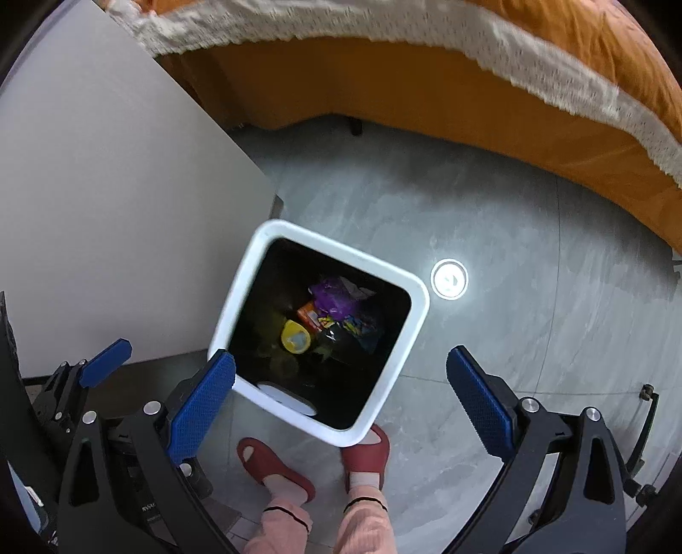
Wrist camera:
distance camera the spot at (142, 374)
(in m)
0.583 m

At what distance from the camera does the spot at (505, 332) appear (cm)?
50.0 cm

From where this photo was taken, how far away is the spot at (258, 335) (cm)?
38.1 cm

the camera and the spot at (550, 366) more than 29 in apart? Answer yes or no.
No

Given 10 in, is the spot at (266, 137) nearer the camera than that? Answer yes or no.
No

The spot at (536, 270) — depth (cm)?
49.8 cm

